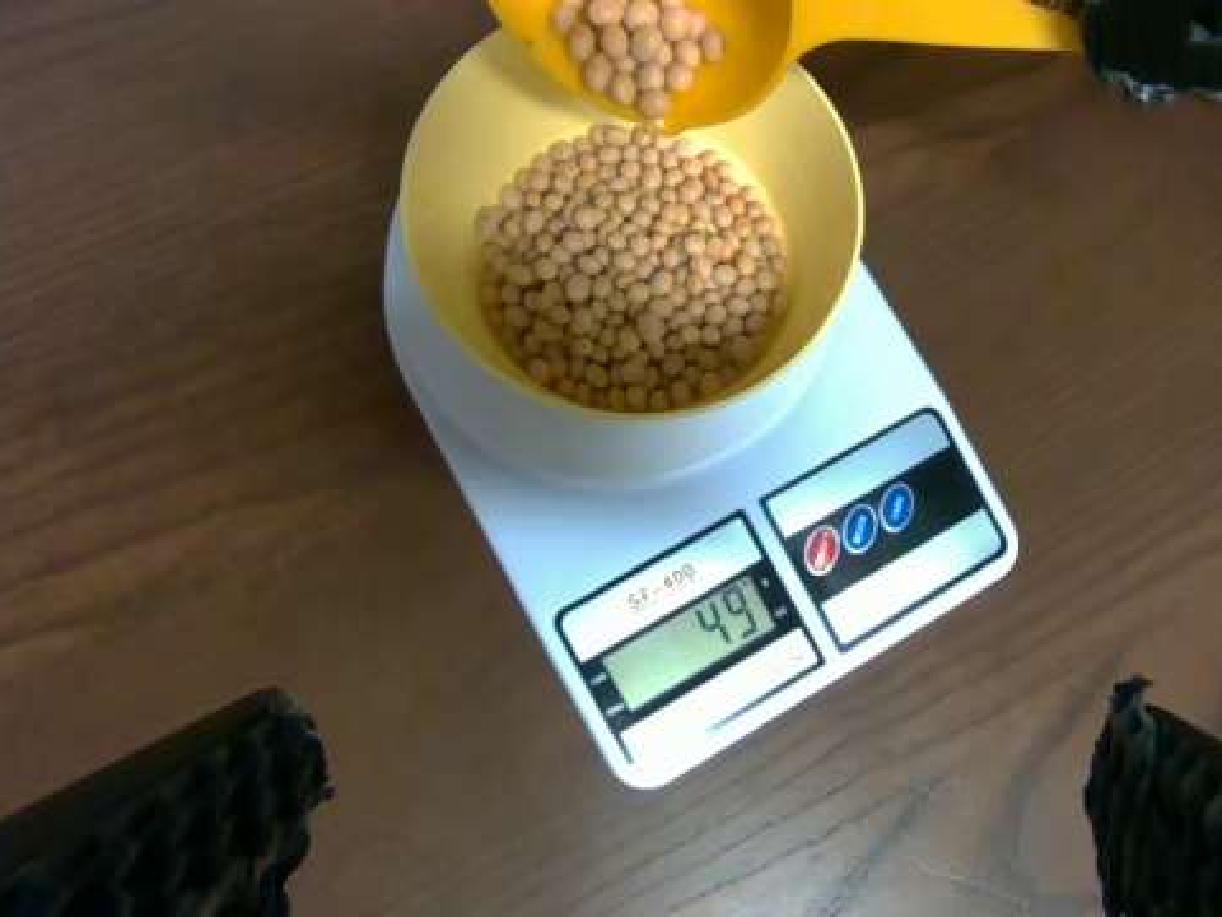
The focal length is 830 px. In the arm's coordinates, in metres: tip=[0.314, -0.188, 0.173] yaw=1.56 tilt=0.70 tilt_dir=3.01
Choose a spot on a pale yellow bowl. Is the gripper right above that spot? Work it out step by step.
Pale yellow bowl: at (441, 154)
Spot straight below the gripper: (655, 696)
Error right in the picture ~ -0.060 m
Error up in the picture ~ 0.138 m
Picture right, in the arm's axes = (cos(yaw), sin(yaw)) = (cos(1.56), sin(1.56)) = (0.011, 1.000)
Picture up, in the arm's axes = (-sin(yaw), cos(yaw)) = (-1.000, 0.011)
Move = error right * picture right + error up * picture up = -0.060 * (0.011, 1.000) + 0.138 * (-1.000, 0.011) = (-0.139, -0.058) m
Goal = tip + move = (0.314, -0.188) + (-0.139, -0.058) = (0.175, -0.246) m
Length of the move = sqrt((-0.139)**2 + (-0.058)**2) = 0.151 m
Lined up (within 0.02 m)? 0.151 >= 0.02, so no
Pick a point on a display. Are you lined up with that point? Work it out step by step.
Display: at (706, 620)
Spot straight below the gripper: (655, 696)
Error right in the picture ~ 0.015 m
Error up in the picture ~ 0.023 m
Picture right, in the arm's axes = (cos(yaw), sin(yaw)) = (cos(1.56), sin(1.56)) = (0.011, 1.000)
Picture up, in the arm's axes = (-sin(yaw), cos(yaw)) = (-1.000, 0.011)
Move = error right * picture right + error up * picture up = 0.015 * (0.011, 1.000) + 0.023 * (-1.000, 0.011) = (-0.023, 0.015) m
Goal = tip + move = (0.314, -0.188) + (-0.023, 0.015) = (0.291, -0.173) m
Length of the move = sqrt((-0.023)**2 + 0.015**2) = 0.027 m
Lined up (within 0.02 m)? 0.027 >= 0.02, so no
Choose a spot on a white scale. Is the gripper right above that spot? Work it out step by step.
White scale: at (912, 510)
Spot straight below the gripper: (655, 696)
Error right in the picture ~ 0.081 m
Error up in the picture ~ 0.058 m
Picture right, in the arm's axes = (cos(yaw), sin(yaw)) = (cos(1.56), sin(1.56)) = (0.011, 1.000)
Picture up, in the arm's axes = (-sin(yaw), cos(yaw)) = (-1.000, 0.011)
Move = error right * picture right + error up * picture up = 0.081 * (0.011, 1.000) + 0.058 * (-1.000, 0.011) = (-0.057, 0.082) m
Goal = tip + move = (0.314, -0.188) + (-0.057, 0.082) = (0.257, -0.106) m
Length of the move = sqrt((-0.057)**2 + 0.082**2) = 0.100 m
Lined up (within 0.02 m)? 0.100 >= 0.02, so no
